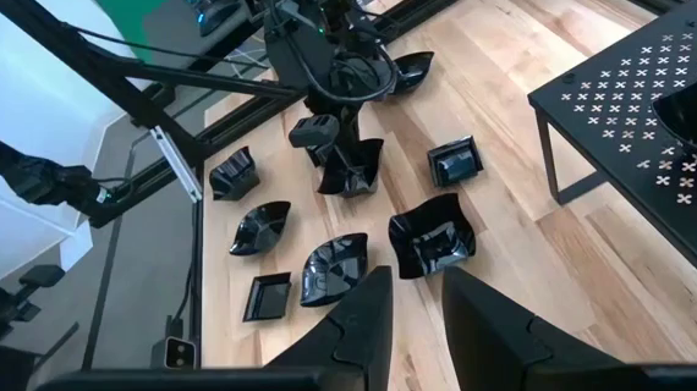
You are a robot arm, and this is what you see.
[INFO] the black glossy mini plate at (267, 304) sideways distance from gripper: Left: 160 mm
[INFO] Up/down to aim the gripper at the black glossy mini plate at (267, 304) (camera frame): Down
